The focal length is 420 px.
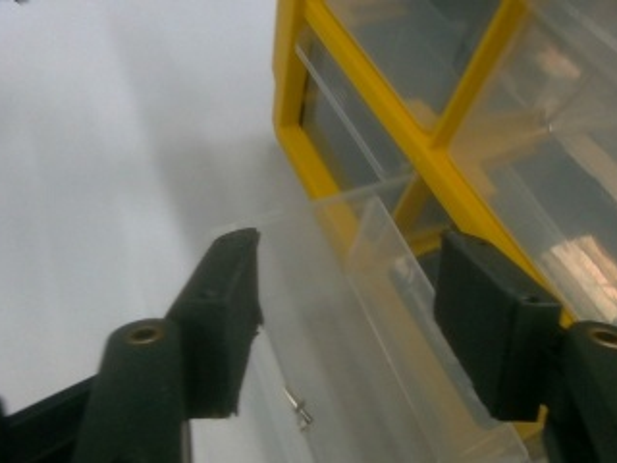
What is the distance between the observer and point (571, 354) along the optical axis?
6.3 centimetres

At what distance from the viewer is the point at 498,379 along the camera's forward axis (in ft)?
0.234

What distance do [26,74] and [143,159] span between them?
13.2 centimetres

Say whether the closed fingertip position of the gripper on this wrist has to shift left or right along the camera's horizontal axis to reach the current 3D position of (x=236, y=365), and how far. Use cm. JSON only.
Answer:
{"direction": "left", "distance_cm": 2.2}

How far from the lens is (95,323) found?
238mm

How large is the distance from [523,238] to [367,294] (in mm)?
114

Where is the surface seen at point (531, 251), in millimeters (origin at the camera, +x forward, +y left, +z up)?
(152, -81, -7)

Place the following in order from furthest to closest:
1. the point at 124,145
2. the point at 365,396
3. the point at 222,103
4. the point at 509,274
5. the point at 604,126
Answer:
the point at 222,103 > the point at 124,145 > the point at 365,396 > the point at 604,126 > the point at 509,274

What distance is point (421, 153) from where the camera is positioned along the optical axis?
18.0 centimetres

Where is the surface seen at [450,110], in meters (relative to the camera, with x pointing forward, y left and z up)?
(0.162, -0.055, 0.047)

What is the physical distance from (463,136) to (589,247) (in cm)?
6.1

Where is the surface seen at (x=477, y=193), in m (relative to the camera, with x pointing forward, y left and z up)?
(0.167, -0.067, 0.015)

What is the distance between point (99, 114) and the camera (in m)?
0.321

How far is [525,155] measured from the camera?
14.6cm

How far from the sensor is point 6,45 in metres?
0.347

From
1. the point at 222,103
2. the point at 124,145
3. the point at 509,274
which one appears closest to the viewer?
the point at 509,274

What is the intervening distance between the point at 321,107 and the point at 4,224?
0.701ft

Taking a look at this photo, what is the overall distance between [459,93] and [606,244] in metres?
0.071

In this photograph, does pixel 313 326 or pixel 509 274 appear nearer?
pixel 509 274

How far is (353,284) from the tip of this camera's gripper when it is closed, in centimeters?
15.7

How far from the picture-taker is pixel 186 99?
13.54 inches

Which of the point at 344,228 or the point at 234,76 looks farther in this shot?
the point at 234,76

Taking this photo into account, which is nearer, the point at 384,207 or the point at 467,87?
the point at 467,87

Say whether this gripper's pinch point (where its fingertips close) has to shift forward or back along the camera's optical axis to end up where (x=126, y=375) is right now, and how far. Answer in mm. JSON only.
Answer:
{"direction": "back", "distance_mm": 54}

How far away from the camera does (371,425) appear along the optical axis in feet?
0.752

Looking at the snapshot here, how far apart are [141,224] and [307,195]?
0.379ft

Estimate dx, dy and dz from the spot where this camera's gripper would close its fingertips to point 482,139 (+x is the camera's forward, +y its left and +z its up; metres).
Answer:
(0.048, -0.058, 0.042)
